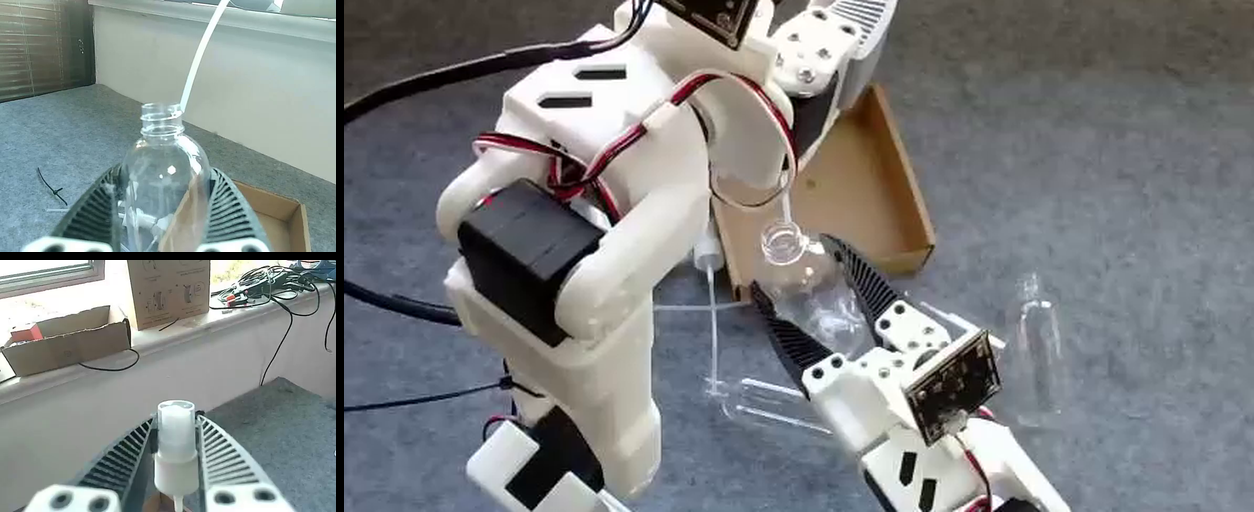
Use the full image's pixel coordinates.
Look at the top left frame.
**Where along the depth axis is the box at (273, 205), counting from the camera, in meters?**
0.344m.

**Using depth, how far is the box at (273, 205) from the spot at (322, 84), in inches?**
9.2in.

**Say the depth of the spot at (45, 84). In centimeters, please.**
69.9cm.

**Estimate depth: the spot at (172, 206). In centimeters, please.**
10.5cm.

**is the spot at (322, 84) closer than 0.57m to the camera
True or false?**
True.

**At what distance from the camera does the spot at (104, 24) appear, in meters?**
0.706m.

